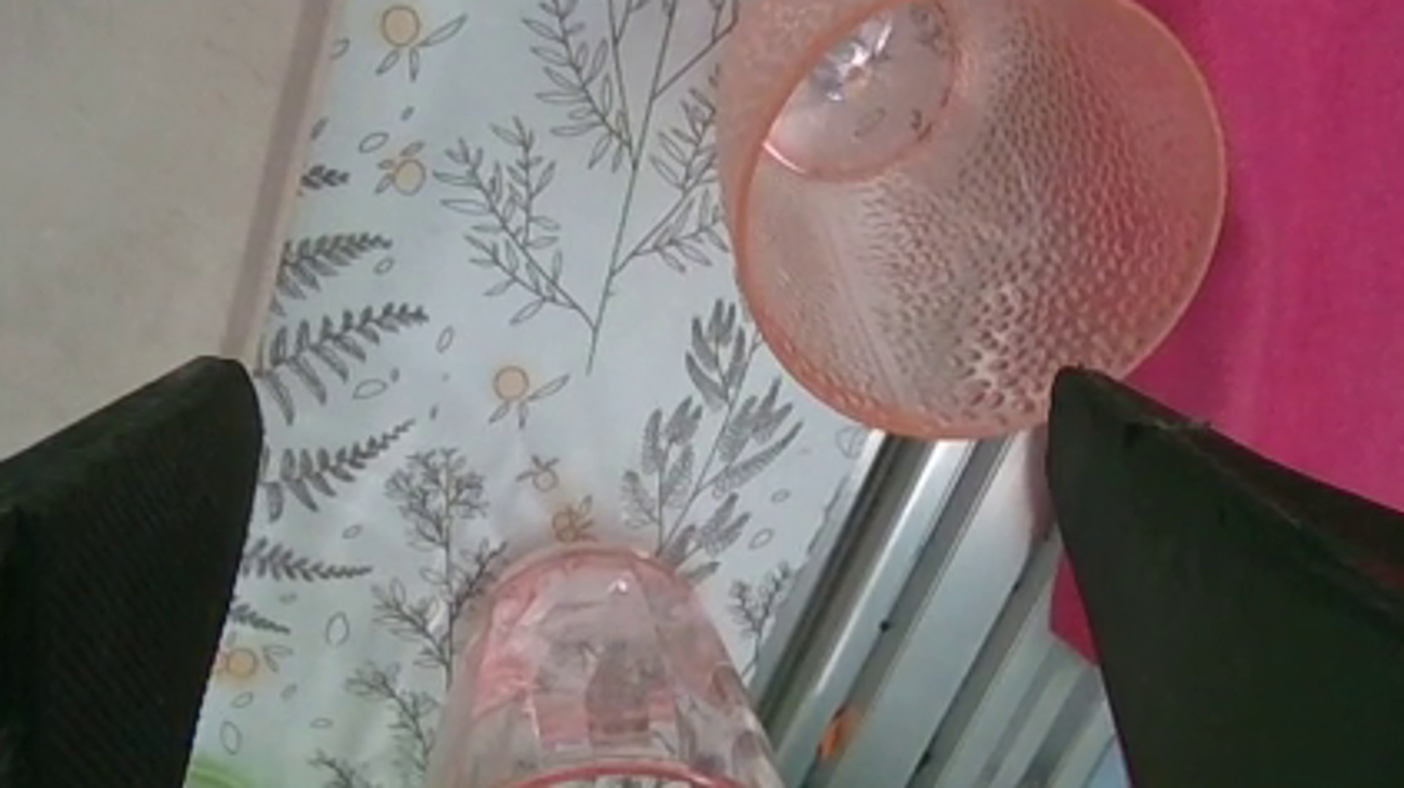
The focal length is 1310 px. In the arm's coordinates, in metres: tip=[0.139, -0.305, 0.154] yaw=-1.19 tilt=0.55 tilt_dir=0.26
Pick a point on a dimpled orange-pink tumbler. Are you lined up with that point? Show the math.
Dimpled orange-pink tumbler: at (969, 147)
Going straight down, the gripper lands at: (602, 96)
Gap right in the picture ~ 0.074 m
Gap up in the picture ~ -0.005 m
Picture right, in the arm's axes = (cos(yaw), sin(yaw)) = (cos(-1.19), sin(-1.19)) = (0.372, -0.928)
Picture up, in the arm's axes = (-sin(yaw), cos(yaw)) = (0.928, 0.372)
Move = gap right * picture right + gap up * picture up = 0.074 * (0.372, -0.928) + (-0.005) * (0.928, 0.372) = (0.023, -0.071) m
Target = tip + move = (0.139, -0.305) + (0.023, -0.071) = (0.162, -0.376) m
Length of the move = sqrt(0.023**2 + (-0.071)**2) = 0.075 m
Lined up (within 0.02 m)? 0.075 >= 0.02, so no
